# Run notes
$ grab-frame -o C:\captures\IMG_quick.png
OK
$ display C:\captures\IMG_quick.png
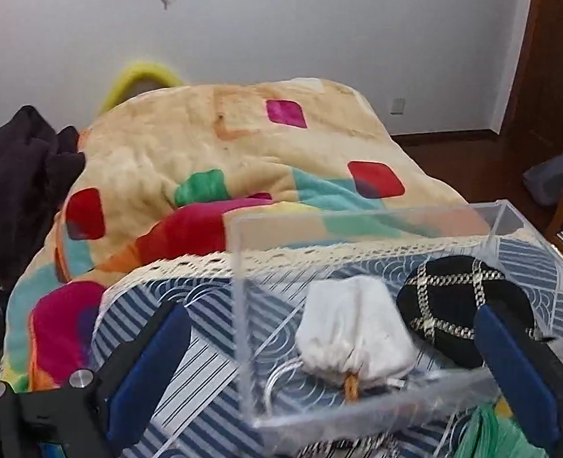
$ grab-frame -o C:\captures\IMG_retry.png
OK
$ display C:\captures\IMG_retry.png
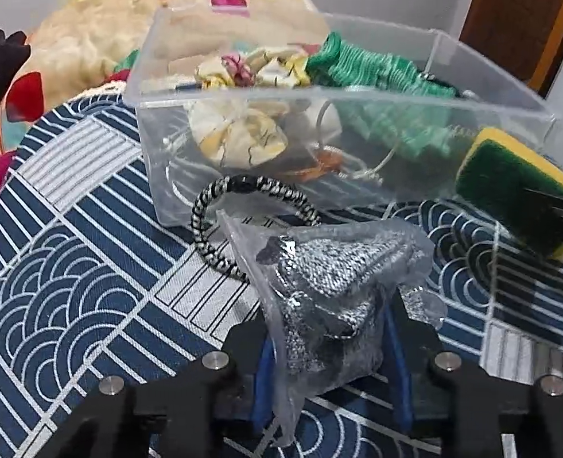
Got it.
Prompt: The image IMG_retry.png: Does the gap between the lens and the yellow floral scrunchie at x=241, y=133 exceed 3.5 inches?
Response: Yes.

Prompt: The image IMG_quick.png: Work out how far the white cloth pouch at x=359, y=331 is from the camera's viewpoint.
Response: About 8.6 inches.

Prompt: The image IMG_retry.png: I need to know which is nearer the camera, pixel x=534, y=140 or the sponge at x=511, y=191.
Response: The sponge at x=511, y=191.

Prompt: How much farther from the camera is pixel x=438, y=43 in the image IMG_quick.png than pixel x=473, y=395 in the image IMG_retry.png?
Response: 58.1 inches.

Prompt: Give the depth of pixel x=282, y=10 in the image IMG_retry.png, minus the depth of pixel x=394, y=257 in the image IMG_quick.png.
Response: -3.6 inches.

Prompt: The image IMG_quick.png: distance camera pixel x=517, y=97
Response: About 68.2 inches.

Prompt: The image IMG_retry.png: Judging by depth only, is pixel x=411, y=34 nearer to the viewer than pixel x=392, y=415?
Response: No.

